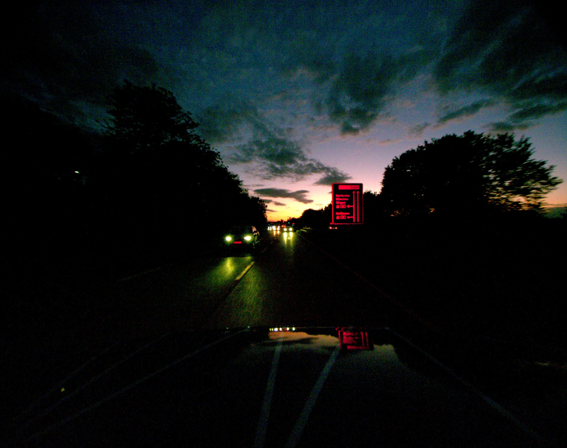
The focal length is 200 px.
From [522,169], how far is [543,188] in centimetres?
228

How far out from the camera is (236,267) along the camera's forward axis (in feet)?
27.3

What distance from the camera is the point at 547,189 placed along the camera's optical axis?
16982 mm

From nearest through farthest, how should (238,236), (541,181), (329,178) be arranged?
1. (238,236)
2. (329,178)
3. (541,181)

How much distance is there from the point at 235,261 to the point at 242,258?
806 millimetres

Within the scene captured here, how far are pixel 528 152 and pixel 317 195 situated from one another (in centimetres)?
2051

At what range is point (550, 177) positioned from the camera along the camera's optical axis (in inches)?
722

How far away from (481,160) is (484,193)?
519cm

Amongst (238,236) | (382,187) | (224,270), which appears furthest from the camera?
(382,187)

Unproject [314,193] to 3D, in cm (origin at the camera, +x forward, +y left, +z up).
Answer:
(1607, -244, 263)

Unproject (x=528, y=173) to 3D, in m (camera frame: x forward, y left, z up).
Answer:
(17.93, -22.00, 4.75)

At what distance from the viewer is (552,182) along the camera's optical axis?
16.6 meters

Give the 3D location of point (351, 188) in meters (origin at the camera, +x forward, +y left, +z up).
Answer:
(15.81, -5.34, 2.97)

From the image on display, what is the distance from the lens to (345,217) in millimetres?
15814

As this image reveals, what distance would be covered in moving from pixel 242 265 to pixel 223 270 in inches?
43.5

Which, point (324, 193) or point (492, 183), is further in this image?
point (492, 183)

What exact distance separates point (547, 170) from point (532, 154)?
338 cm

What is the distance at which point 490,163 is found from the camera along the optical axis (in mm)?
18240

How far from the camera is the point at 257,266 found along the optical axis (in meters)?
8.32

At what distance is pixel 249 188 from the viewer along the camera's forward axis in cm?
5189

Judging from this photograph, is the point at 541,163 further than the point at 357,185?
Yes

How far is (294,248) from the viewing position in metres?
14.1

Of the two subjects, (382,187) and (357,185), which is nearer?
(357,185)
